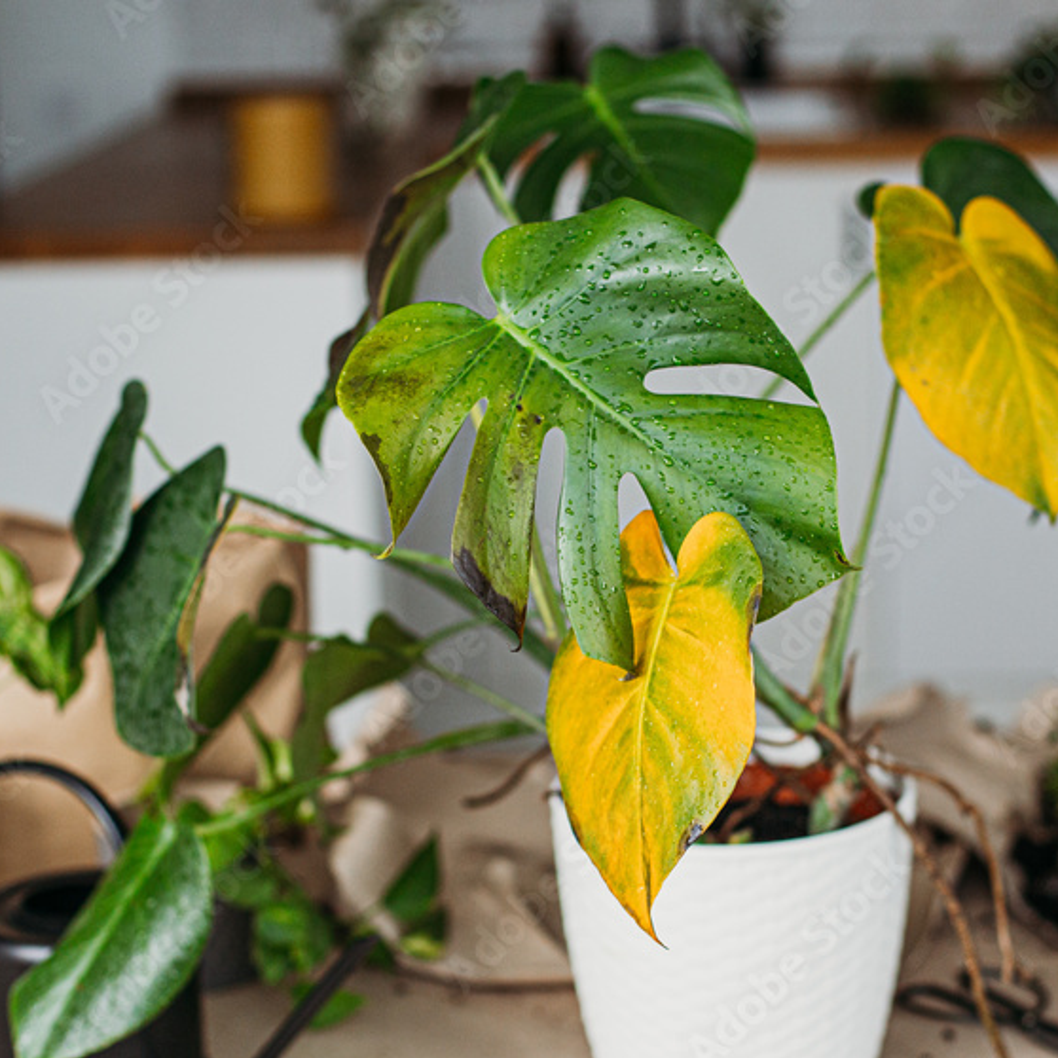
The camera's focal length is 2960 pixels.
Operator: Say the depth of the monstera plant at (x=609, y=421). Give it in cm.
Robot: ~152.1 centimeters
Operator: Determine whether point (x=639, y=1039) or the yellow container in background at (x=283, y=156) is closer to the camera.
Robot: point (x=639, y=1039)
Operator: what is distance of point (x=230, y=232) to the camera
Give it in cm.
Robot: ~364.2 centimeters
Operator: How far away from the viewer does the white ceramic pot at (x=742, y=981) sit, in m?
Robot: ~1.713 meters
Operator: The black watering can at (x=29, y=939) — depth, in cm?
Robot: ~173.9 centimeters
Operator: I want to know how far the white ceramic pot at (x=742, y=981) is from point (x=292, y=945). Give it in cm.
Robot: ~33.8 centimeters
